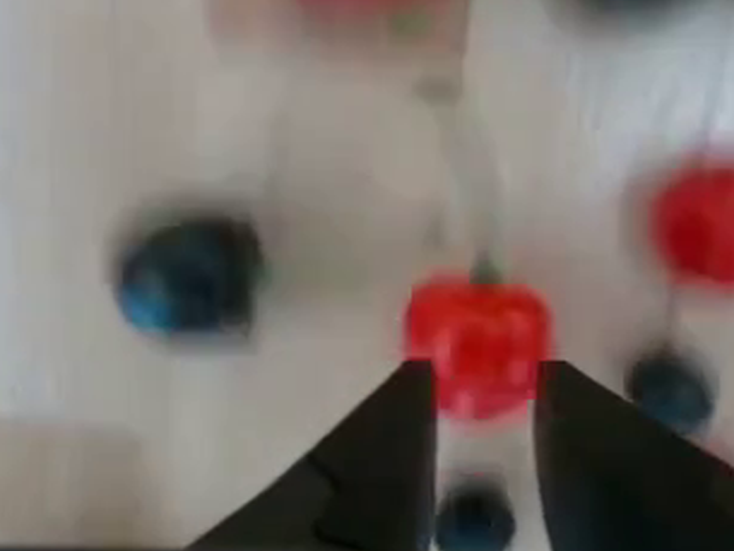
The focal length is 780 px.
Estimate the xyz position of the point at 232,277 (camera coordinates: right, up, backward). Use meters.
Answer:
(-0.022, 0.000, -0.129)

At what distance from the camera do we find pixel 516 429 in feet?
0.468

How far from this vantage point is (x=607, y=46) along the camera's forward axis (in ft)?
0.423

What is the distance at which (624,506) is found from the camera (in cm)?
7.0

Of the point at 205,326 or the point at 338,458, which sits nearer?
the point at 338,458

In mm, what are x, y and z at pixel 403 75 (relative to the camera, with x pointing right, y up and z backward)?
(6, 34, -134)

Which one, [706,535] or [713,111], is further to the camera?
[713,111]

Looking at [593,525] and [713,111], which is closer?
[593,525]

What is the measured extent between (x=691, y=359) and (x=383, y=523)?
0.090m

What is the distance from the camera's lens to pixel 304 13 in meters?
0.134

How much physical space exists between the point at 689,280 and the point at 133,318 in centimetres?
8.9

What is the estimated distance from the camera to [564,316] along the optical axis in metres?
0.138

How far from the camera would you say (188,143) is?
0.462 ft

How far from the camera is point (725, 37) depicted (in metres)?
0.126

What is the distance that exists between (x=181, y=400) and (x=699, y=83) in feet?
0.356

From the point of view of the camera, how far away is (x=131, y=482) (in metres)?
0.154
